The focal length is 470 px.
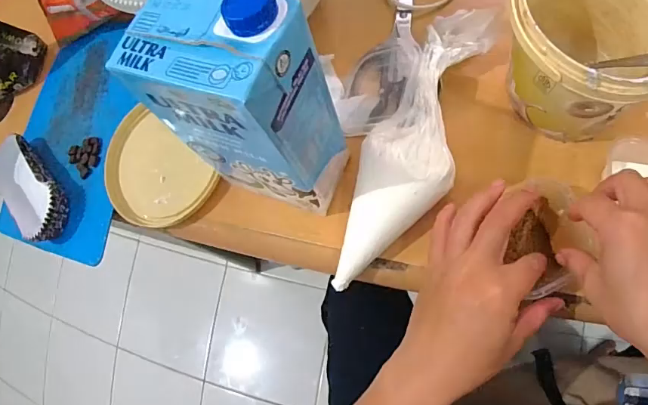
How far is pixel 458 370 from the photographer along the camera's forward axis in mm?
260

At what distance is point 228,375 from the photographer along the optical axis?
1070 mm

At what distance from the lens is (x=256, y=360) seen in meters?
1.07

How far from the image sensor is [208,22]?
212 mm

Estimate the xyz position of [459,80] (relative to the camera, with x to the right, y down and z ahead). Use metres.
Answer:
(0.114, -0.108, 0.385)

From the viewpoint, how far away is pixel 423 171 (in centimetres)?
32.2

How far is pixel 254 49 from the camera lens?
0.20 metres

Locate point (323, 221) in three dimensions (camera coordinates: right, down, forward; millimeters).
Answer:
(0, 16, 377)

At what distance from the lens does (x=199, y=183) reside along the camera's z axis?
400 millimetres

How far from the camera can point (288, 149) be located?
0.25 meters

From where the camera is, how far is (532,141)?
35.7 centimetres
